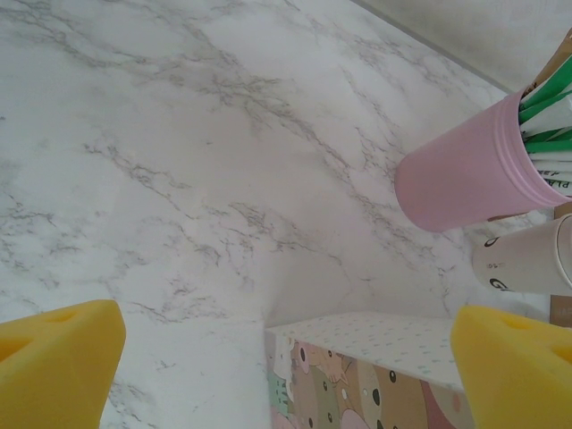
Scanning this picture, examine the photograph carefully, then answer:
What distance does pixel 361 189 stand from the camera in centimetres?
40.2

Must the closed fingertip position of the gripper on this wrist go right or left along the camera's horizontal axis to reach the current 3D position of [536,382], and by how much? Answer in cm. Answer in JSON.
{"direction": "right", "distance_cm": 4.7}

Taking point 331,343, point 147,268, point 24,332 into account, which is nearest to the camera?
point 24,332

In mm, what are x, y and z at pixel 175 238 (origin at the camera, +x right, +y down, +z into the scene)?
(-99, 22, 318)

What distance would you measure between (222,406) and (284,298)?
108 millimetres

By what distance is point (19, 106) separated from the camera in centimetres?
29.7

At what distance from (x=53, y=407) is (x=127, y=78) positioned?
13.14 inches

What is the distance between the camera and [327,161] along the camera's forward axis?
0.395 meters

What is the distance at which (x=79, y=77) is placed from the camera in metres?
0.320

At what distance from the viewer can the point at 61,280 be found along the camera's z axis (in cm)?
27.9

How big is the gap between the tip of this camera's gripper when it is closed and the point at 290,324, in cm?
24.7

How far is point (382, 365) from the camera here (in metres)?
0.152

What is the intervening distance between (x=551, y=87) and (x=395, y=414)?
25.7cm

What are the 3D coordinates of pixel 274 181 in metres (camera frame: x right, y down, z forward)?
(-0.010, -0.033, 0.366)

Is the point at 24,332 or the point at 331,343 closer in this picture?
the point at 24,332

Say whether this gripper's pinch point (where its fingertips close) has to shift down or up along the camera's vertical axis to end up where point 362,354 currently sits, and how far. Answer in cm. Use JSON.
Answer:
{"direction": "down", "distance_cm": 4.1}

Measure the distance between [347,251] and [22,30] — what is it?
0.373 metres

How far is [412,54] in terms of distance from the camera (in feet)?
1.593

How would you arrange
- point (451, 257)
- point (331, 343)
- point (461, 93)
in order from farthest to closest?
point (461, 93), point (451, 257), point (331, 343)

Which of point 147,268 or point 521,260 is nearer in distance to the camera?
point 147,268

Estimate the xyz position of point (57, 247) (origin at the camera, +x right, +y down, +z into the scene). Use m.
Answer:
(-0.186, 0.027, 0.284)

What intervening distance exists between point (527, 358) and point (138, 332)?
0.289m

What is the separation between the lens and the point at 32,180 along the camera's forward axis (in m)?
0.288

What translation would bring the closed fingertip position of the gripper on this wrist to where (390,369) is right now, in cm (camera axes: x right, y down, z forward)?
(4.4, 3.6, 5.2)

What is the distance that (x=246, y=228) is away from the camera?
1.127 ft

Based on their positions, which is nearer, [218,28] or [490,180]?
[490,180]

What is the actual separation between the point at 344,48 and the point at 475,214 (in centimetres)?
25.9
